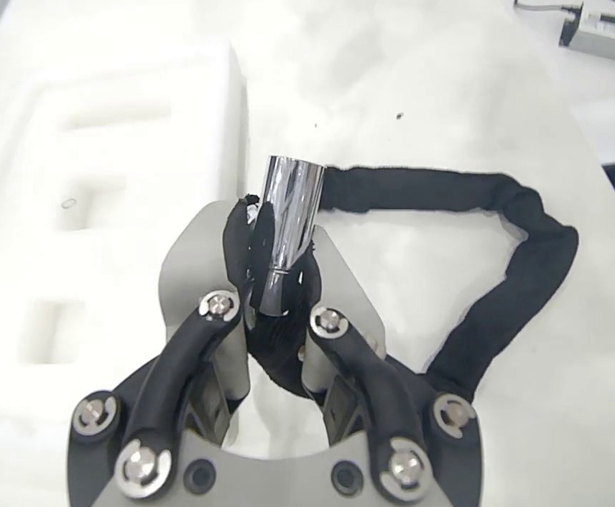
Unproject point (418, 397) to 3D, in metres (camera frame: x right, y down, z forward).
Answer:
(0.025, 0.032, 0.080)

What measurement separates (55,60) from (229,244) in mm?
419

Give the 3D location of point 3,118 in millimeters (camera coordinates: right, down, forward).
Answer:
(-270, -120, 269)

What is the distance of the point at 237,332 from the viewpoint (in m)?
0.087

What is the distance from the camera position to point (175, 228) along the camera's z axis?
0.704 feet

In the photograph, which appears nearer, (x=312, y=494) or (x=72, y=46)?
(x=312, y=494)

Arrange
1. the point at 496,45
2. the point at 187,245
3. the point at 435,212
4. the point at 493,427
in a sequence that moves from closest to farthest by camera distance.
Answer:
the point at 187,245, the point at 493,427, the point at 435,212, the point at 496,45

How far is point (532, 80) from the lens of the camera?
11.21 inches

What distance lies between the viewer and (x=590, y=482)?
183 mm

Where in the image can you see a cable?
(544, 7)

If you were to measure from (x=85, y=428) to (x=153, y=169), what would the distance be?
0.675 ft

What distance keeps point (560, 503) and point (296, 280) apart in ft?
0.629

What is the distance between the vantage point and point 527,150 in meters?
0.260

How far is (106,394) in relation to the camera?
7.3cm

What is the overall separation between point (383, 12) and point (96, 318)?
14.58 inches

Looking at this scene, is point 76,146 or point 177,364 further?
point 76,146

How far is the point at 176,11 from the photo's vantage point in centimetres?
36.2

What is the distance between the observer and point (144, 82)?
0.272 metres
